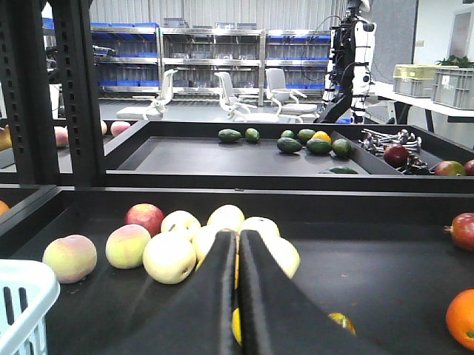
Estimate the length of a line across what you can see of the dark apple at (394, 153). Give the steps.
Actual span ≈ 7.7 cm
Opposite edges: (387, 146), (404, 164)
Apparent span = √((404 − 387)² + (164 − 146)²) = 25 px
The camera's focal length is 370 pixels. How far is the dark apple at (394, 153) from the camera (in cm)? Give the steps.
Distance from the camera = focal length × actual span ÷ apparent span = 370 × 7.7 ÷ 25 = 114.0 cm
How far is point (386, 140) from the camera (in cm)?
145.6
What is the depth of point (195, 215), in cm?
81.6
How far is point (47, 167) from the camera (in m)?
0.871
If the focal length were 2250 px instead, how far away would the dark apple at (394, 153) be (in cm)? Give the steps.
Distance from the camera = focal length × actual span ÷ apparent span = 2250 × 7.7 ÷ 25 = 693.0 cm
